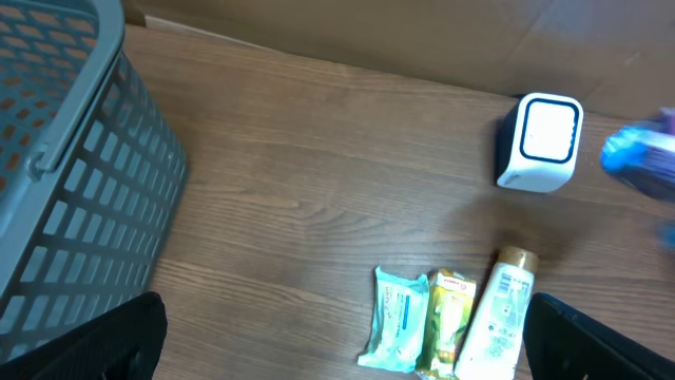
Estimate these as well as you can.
In the photo, the packet seen at (402, 295) is found to the right of the gripper.
The approach-axis offset between the TCP and the packet seen at (402, 295) is 27.1 cm.
